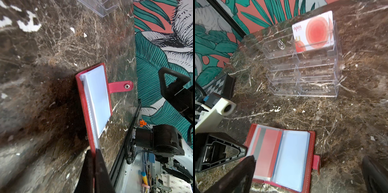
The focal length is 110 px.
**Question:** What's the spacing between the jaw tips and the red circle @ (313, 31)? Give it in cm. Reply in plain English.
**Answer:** 23.0 cm, roughly.

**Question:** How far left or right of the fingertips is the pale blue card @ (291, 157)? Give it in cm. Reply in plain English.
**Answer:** From here, 3.1 cm left.

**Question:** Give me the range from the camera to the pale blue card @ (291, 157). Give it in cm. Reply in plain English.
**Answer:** Around 21.9 cm.

